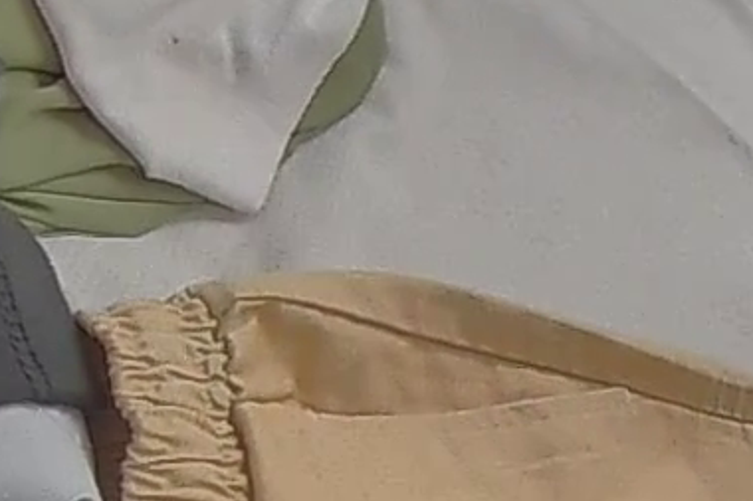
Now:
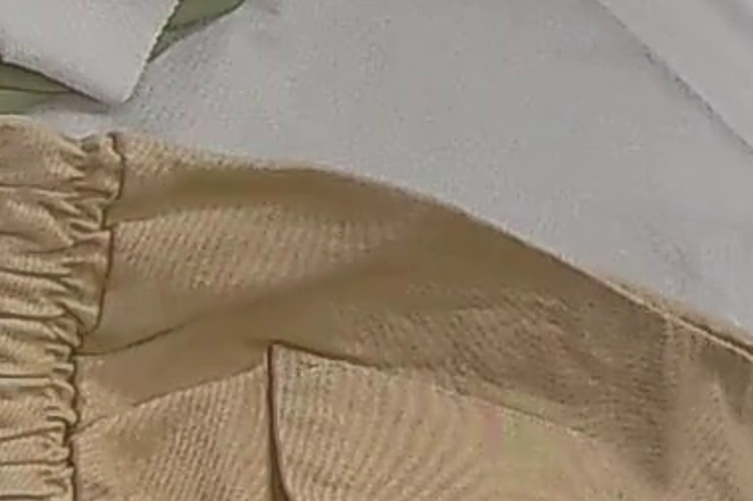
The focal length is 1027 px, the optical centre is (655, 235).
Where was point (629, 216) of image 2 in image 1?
[720, 299]
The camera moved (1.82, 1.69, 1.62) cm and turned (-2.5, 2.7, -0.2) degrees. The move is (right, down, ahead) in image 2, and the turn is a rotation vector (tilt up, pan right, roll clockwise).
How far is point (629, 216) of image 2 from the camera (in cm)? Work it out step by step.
In image 1: (720, 299)
Lens distortion: small
With the camera's turn undone = (720, 299) rotated by (2.5, -2.7, 0.2) degrees = (671, 254)
Parallax in x = 671 - 629 = 42 px
Pixels from centre = 671 - 655 = 16 px
Depth = (focal length * move right - pixels from centre * move ahead) / parallax = (1027 * 1.82 - 16 * 1.62) / 42 = (1869.14 - 25.92) / 42 = 1843.22 / 42 = 43.9 cm
